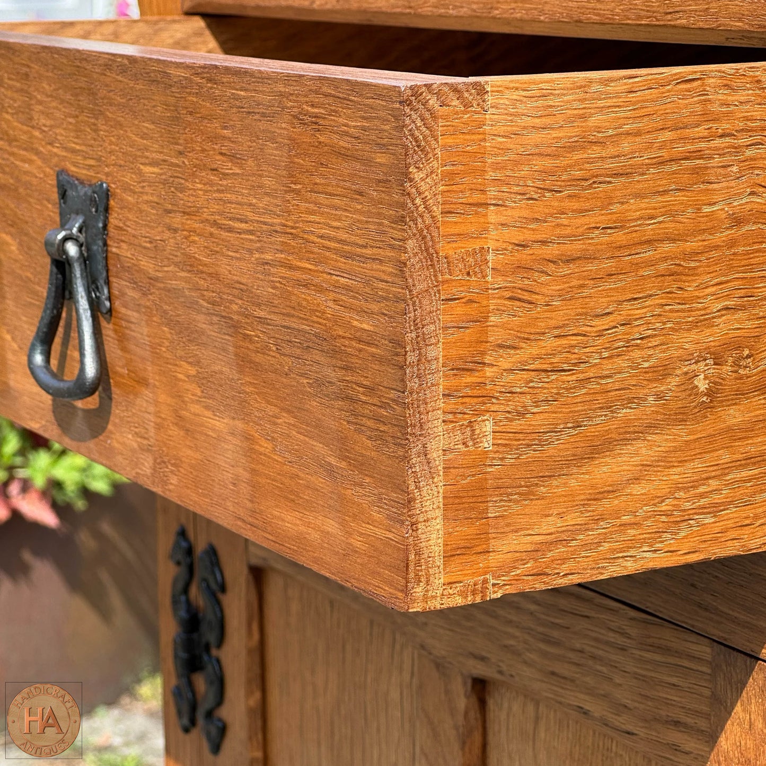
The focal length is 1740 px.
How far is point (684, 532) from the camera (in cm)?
56.2
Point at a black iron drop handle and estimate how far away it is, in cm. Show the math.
Pixel: (75, 285)
Opposite edges: (63, 397), (84, 184)
Span in the image = sqrt((84 - 63)^2 + (397 - 184)^2) = 214 px
Physical span ≈ 7.9 cm
Distance = focal length * physical span / span in the image = 1740 * 7.9 / 214 = 64.2 cm
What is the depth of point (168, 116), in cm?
59.1
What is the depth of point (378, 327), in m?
0.54
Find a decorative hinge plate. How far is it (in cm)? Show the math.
Pixel: (197, 637)
Opposite edges: (182, 525), (213, 755)
Span in the image = sqrt((213 - 182)^2 + (755 - 525)^2) = 232 px
Physical span ≈ 12.1 cm
Distance = focal length * physical span / span in the image = 1740 * 12.1 / 232 = 90.8 cm
